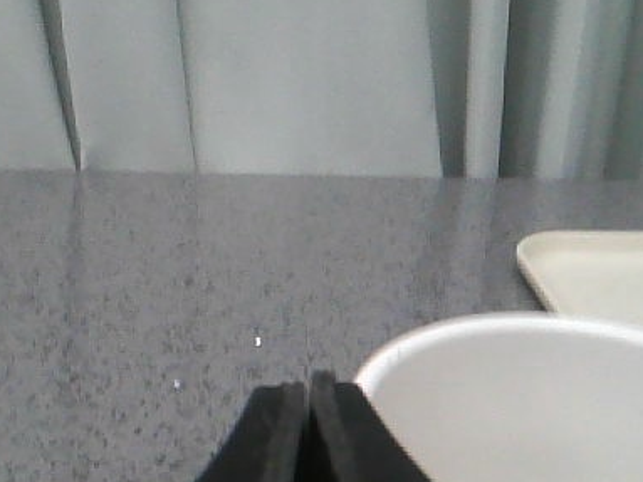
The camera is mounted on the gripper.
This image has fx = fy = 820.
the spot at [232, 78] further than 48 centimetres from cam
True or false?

true

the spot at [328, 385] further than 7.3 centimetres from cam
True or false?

true

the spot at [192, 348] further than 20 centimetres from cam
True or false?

true

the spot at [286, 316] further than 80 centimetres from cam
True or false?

false

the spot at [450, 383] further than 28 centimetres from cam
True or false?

false

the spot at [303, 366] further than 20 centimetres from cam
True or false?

true

